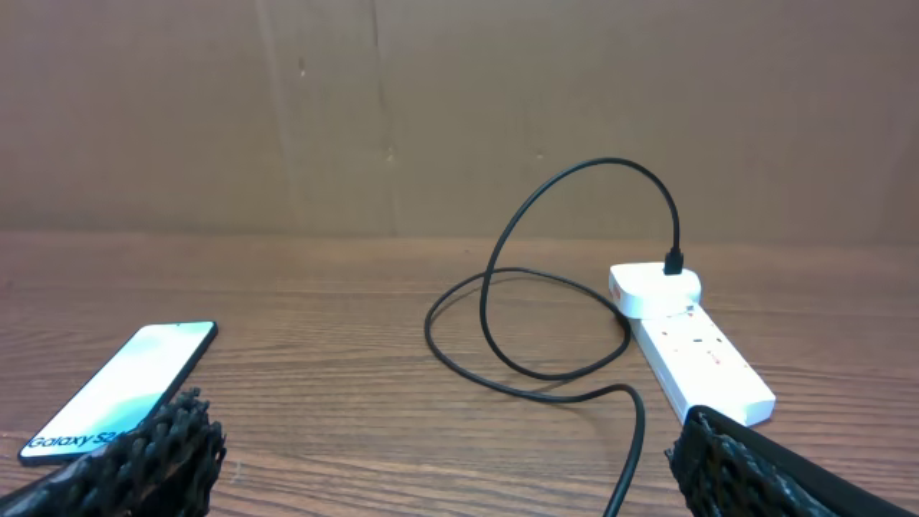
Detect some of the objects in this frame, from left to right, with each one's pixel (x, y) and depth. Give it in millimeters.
- smartphone: [151, 366], 394 mm
- white power strip: [692, 361], 343 mm
- white charger: [694, 362], 343 mm

